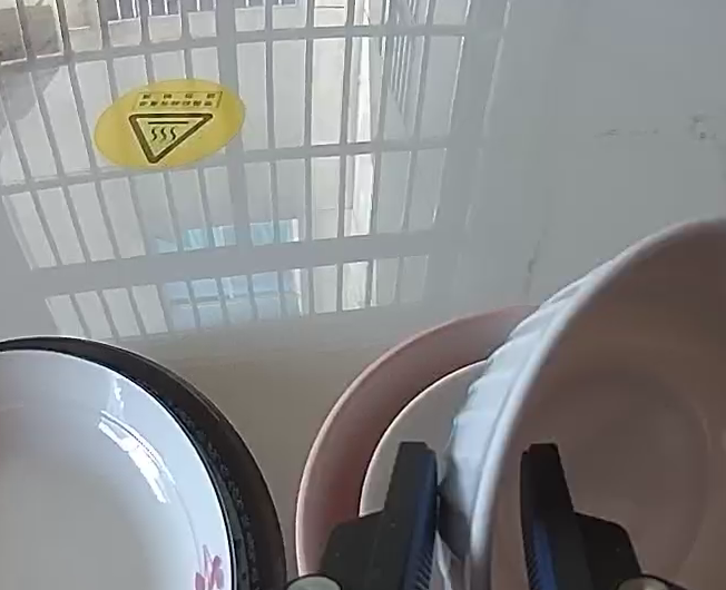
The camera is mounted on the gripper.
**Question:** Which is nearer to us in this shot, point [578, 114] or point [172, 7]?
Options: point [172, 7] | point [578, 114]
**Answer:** point [578, 114]

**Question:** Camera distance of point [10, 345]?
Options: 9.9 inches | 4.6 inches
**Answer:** 9.9 inches

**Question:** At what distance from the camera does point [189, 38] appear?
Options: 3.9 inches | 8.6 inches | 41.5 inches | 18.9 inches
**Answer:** 18.9 inches

